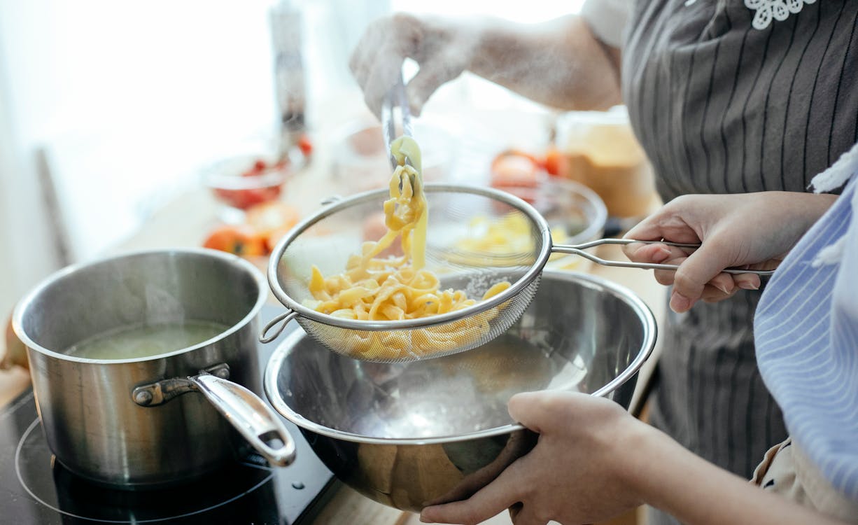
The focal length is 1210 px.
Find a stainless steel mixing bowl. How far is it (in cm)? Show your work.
Position in the image: (460, 394)
Opposite edges: (308, 442), (652, 328)
Size in the image = sqrt((652 - 308)**2 + (442 - 328)**2) = 362 px
Real size ~ 27.6 cm
Depth = focal length * real size / size in the image = 1210 * 27.6 / 362 = 92.3 cm
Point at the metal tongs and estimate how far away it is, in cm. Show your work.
Position in the image: (390, 119)
Opposite edges: (399, 73), (412, 185)
Size in the image = sqrt((412 - 399)**2 + (185 - 73)**2) = 113 px
Real size ~ 8.9 cm
Depth = focal length * real size / size in the image = 1210 * 8.9 / 113 = 95.3 cm
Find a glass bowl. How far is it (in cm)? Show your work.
Position in the image: (565, 214)
Opposite edges: (536, 176), (591, 263)
Size in the image = sqrt((591 - 536)**2 + (263 - 176)**2) = 103 px
Real size ~ 11.2 cm
Depth = focal length * real size / size in the image = 1210 * 11.2 / 103 = 131.6 cm
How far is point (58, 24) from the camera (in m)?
1.624
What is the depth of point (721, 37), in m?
0.949
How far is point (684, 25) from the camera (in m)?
0.976
